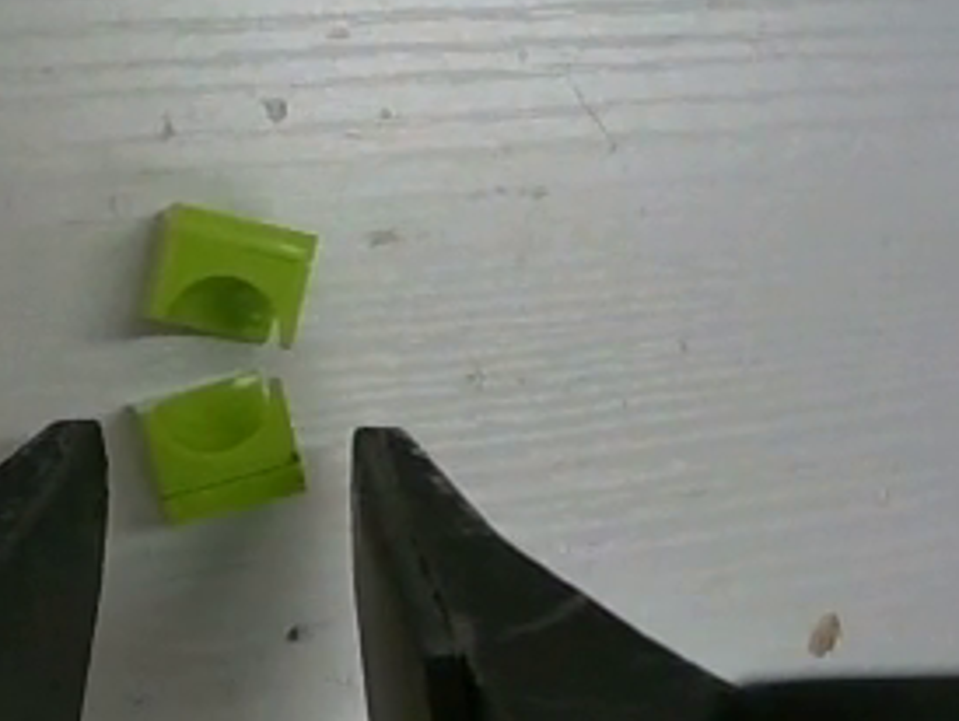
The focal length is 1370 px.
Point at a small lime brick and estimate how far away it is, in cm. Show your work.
Location: (225, 446)
Opposite edges: (152, 466), (291, 430)
Size in pixels = √((291 - 152)² + (466 - 430)²) = 144 px
Real size ≈ 1.5 cm
Distance = focal length × real size / size in pixels = 1370 × 1.5 / 144 = 14.3 cm
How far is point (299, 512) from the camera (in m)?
0.164
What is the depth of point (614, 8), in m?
0.171
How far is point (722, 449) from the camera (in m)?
0.175
